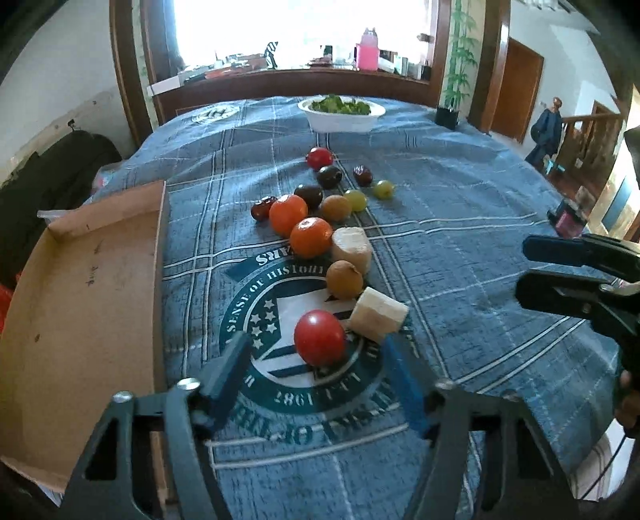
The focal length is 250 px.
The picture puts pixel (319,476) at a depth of 10 centimeters.
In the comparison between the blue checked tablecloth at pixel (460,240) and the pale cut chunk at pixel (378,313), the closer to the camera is the pale cut chunk.
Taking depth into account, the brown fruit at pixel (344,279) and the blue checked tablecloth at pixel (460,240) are 14 centimeters apart.
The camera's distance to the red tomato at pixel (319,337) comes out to 13 centimeters.
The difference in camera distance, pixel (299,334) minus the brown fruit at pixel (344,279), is -3 centimeters.
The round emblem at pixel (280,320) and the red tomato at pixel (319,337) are 4 centimeters apart.
